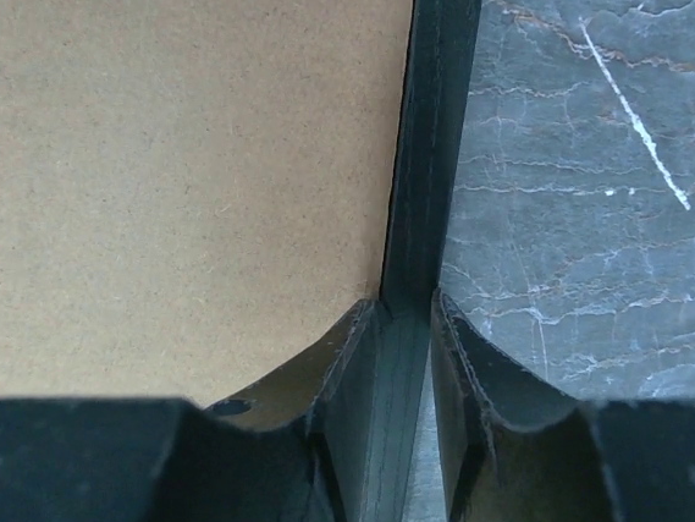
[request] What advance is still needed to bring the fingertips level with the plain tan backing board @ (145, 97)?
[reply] around 2.6 cm
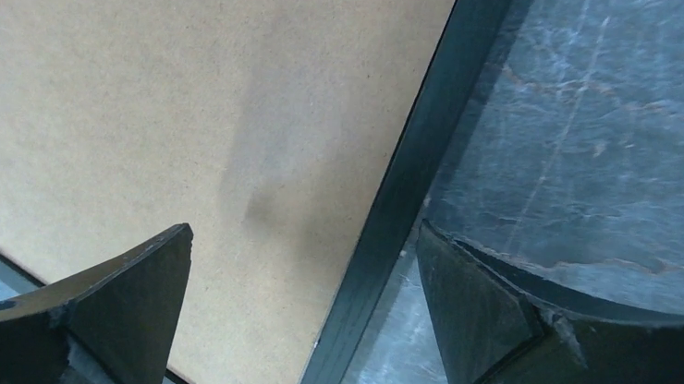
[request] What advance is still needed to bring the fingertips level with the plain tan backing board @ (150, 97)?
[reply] around 6.4 cm
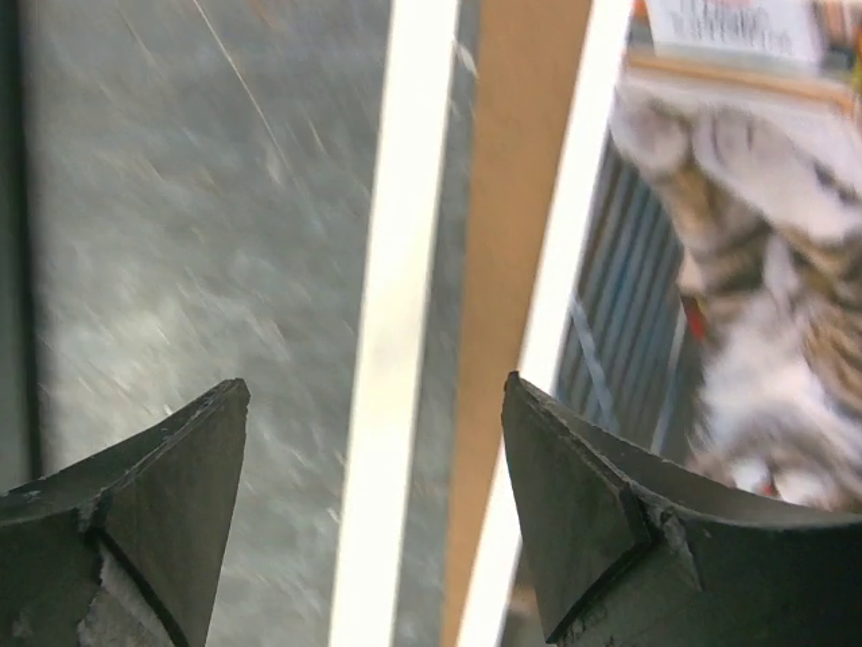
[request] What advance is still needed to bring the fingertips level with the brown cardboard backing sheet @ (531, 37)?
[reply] around 15.6 cm
